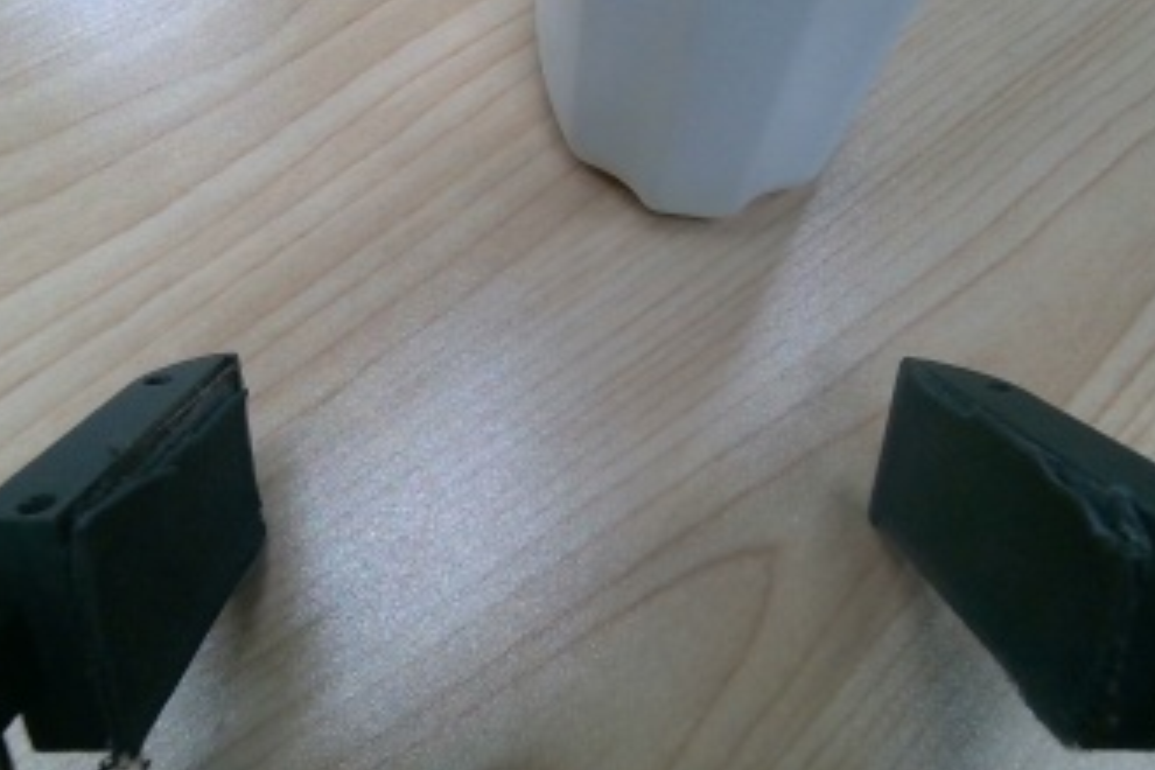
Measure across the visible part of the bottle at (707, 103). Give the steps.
Real span: about 4.4 cm
Endpoints: (554, 103), (859, 103)
Span in pixels = 859 - 554 = 305 px
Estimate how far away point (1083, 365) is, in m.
0.11
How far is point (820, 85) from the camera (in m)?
0.10
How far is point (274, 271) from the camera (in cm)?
11.6
